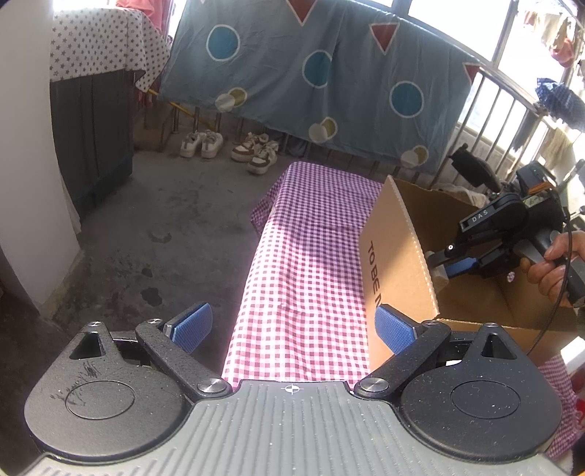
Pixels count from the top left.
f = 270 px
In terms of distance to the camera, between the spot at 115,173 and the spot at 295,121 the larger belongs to the spot at 295,121.
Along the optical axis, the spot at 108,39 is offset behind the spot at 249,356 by two hundred ninety-eight millimetres.
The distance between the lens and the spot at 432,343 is seventy-eight millimetres.
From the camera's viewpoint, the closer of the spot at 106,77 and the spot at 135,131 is the spot at 106,77.
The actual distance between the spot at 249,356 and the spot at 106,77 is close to nine hundred twenty-five millimetres.
